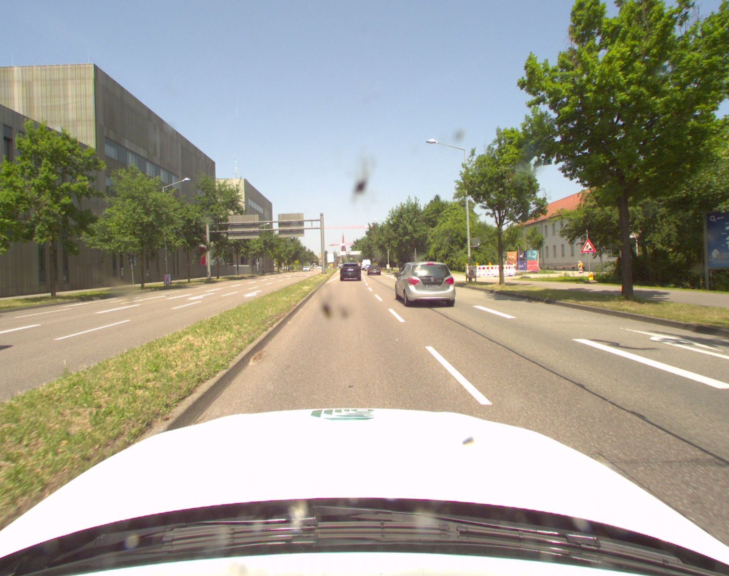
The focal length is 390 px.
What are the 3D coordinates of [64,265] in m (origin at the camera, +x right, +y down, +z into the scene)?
(-25.94, -1.87, 31.59)

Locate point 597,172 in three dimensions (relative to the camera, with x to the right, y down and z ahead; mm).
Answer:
(7874, -3925, 13627)

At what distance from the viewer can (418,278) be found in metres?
13.0

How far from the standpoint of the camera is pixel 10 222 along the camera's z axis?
63.1 ft

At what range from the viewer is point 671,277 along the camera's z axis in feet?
73.4

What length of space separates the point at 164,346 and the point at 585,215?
25235 millimetres

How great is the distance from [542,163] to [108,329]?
51.8ft

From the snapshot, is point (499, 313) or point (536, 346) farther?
point (499, 313)

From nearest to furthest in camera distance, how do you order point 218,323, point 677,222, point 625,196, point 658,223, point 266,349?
point 266,349 → point 218,323 → point 625,196 → point 677,222 → point 658,223

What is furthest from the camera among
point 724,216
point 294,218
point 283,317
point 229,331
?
point 294,218

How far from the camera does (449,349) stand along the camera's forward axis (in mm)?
6957

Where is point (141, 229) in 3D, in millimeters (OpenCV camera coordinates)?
(-18150, -4718, 30035)

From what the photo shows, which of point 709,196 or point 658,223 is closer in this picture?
point 709,196

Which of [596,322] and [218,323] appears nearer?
[218,323]

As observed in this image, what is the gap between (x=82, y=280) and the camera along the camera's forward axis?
33565 mm

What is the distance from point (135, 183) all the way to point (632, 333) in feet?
109

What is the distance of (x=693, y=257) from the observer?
21913mm

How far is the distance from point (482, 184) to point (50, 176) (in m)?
25.2

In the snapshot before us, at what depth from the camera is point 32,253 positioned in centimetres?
2783

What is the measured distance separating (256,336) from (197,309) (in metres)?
7.81

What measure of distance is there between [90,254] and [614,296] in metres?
40.2

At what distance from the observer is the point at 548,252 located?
6692 cm

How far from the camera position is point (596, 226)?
24.4 m
